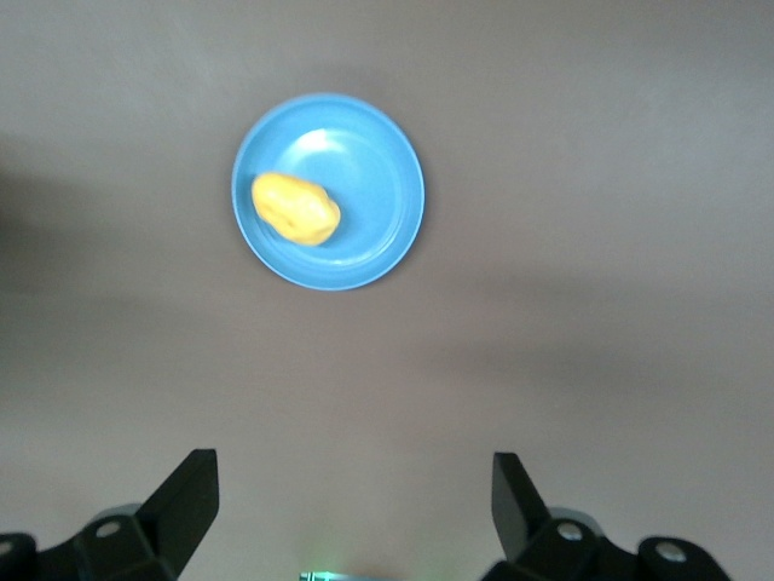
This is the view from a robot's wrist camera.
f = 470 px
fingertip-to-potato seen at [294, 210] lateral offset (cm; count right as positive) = -7.8
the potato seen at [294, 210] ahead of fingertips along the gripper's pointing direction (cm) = 30.2
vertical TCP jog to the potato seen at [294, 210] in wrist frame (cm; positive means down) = -10.5
